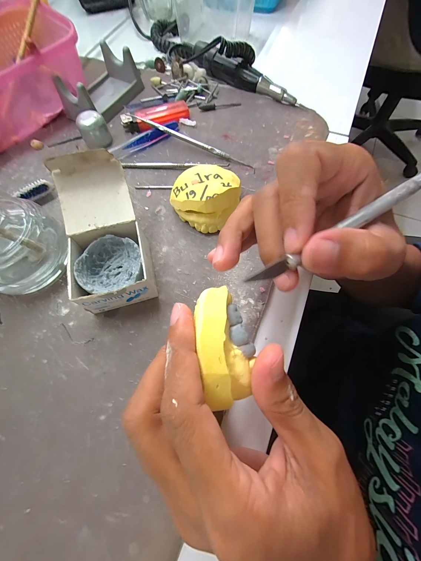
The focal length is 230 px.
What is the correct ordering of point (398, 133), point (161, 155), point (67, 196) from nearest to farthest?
point (67, 196) → point (161, 155) → point (398, 133)

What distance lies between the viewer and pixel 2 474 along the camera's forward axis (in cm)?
14.8

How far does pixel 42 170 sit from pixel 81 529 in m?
0.311

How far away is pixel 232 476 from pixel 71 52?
0.409m

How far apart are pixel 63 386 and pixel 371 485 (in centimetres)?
28.2

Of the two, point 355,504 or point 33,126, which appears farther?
point 33,126

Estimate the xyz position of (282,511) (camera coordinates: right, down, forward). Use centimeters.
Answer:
(2.6, 8.4, 8.4)

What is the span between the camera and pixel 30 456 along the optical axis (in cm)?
15.1

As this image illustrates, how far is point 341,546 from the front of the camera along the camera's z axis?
93 millimetres

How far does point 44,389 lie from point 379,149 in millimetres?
1696

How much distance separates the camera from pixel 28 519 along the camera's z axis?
0.455 ft

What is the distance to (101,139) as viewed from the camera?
264 millimetres

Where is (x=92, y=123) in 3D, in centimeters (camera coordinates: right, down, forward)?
(-12.6, -16.7, 24.7)

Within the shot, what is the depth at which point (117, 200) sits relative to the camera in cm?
18.4

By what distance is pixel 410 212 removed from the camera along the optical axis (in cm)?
132.5

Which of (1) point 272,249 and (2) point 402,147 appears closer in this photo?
(1) point 272,249

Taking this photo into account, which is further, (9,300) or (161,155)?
(161,155)

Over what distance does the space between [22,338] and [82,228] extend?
3.87 inches

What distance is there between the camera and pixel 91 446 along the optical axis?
153 mm

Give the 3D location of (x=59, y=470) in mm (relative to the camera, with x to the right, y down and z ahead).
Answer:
(-96, 120, 147)

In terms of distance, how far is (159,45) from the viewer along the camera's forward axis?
34.5 cm

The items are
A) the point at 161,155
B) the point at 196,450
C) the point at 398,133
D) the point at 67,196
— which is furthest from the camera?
the point at 398,133

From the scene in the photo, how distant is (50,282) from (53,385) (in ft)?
0.280
